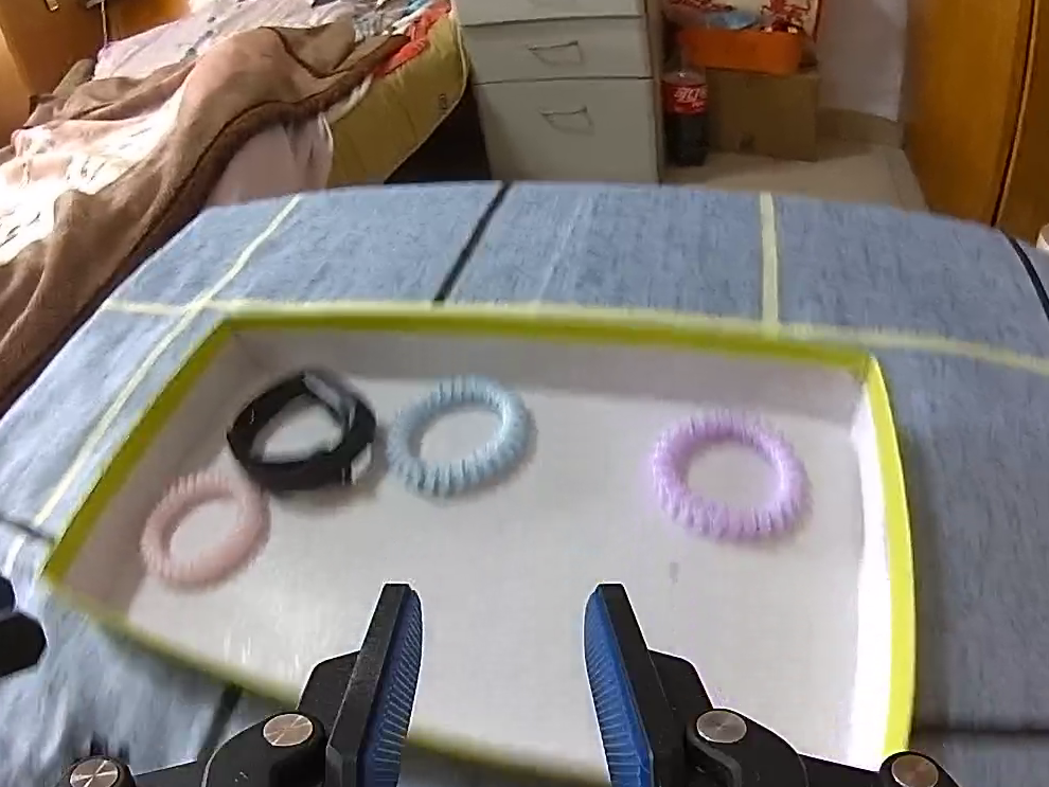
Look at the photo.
[request] To grasp the black wristband at pixel [322, 469], what opening width is needed?
[A] 3.2 in [B] 2.0 in
[reply] B
[request] Say the depth of the black wristband at pixel [322, 469].
[A] 9.1 in [B] 5.2 in
[reply] A
[request] Find the depth of the blue-grey cloth at pixel [1034, 641].
[A] 2.2 in [B] 3.6 in [C] 5.8 in
[reply] C
[request] Could you tell me how far apart the blue-grey cloth at pixel [1034, 641] and the black wristband at pixel [322, 469] really are?
[A] 10.1 in [B] 14.5 in
[reply] A
